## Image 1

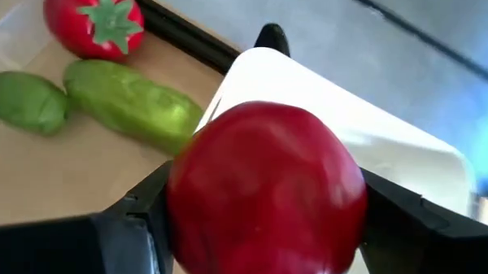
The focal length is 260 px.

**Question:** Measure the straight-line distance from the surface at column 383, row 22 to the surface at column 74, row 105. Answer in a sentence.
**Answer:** Going straight from the surface at column 383, row 22 to the surface at column 74, row 105 covers 66.0 inches.

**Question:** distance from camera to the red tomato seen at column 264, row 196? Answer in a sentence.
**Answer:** The red tomato seen at column 264, row 196 appears at a camera distance of 2.7 inches.

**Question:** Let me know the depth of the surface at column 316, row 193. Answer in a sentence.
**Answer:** The surface at column 316, row 193 has a depth from the camera of 2.7 inches.

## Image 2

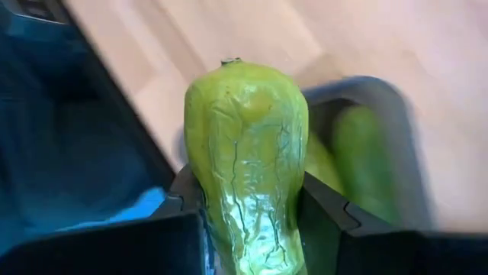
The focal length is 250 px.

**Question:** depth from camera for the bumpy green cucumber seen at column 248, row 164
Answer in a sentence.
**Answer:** Seen from the camera, the bumpy green cucumber seen at column 248, row 164 lies at a depth of 2.9 inches.

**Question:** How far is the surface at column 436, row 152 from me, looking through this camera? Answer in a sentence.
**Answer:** Seen from the camera, the surface at column 436, row 152 lies at a depth of 8.2 inches.

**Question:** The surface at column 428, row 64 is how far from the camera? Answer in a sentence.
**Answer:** Looking through the camera, the surface at column 428, row 64 is about 7.9 inches away.

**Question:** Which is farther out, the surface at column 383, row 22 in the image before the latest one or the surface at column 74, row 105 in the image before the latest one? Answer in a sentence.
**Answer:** From the camera's viewpoint, the farther of the surface at column 383, row 22 in the image before the latest one and the surface at column 74, row 105 in the image before the latest one is the surface at column 383, row 22 in the image before the latest one.

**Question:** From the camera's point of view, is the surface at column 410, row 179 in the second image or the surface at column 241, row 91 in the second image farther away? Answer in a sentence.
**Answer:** Of the pair the surface at column 241, row 91 in the second image and the surface at column 410, row 179 in the second image, the one farther out is the surface at column 410, row 179 in the second image.

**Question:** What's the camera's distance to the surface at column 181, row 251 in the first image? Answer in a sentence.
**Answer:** The camera sees the surface at column 181, row 251 in the first image at a depth of 3.1 inches.

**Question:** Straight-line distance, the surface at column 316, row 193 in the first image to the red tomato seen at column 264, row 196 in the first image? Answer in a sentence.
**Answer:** Measured point to point, the surface at column 316, row 193 in the first image and the red tomato seen at column 264, row 196 in the first image are 0.5 inches apart.

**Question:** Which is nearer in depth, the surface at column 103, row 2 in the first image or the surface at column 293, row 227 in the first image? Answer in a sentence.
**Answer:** Comparing how far the surface at column 103, row 2 in the first image and the surface at column 293, row 227 in the first image are from the camera, the nearer is the surface at column 293, row 227 in the first image.

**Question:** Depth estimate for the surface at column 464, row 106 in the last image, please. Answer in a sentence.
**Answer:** The distance from the camera to the surface at column 464, row 106 in the last image is 7.7 inches.

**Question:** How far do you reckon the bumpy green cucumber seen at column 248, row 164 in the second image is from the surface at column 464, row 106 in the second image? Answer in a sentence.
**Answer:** Measured in 3D, the distance from the bumpy green cucumber seen at column 248, row 164 in the second image to the surface at column 464, row 106 in the second image is 8.5 inches.

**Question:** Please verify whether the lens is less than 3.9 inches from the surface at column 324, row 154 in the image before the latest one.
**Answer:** yes

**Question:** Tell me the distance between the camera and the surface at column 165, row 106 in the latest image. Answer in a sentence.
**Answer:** The depth of the surface at column 165, row 106 in the latest image is 12.2 inches.

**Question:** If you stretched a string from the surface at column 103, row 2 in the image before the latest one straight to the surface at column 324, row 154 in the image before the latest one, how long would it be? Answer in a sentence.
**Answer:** The direct distance between the surface at column 103, row 2 in the image before the latest one and the surface at column 324, row 154 in the image before the latest one works out to 8.0 inches.

